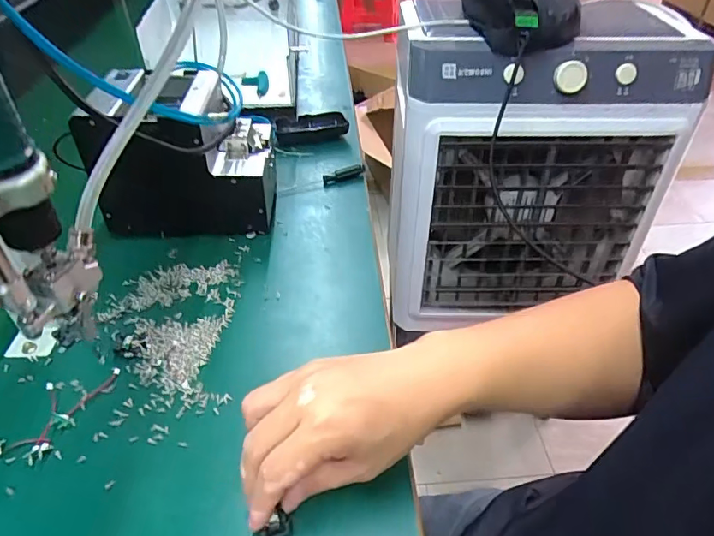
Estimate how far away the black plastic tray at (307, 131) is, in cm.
75.4
